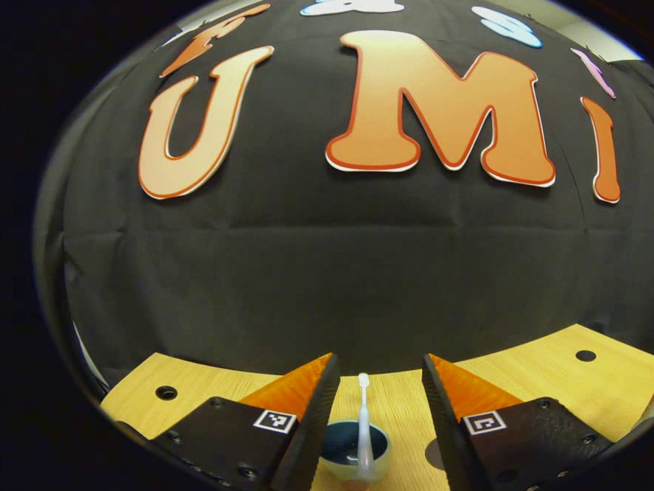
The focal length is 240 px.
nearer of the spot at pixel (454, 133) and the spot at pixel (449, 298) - The spot at pixel (454, 133)
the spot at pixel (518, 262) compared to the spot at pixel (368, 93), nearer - The spot at pixel (368, 93)
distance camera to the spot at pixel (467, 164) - 10.6 inches
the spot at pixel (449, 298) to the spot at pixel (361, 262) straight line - 6.2 inches
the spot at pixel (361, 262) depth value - 12.8 inches
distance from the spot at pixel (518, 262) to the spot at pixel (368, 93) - 15.3 inches
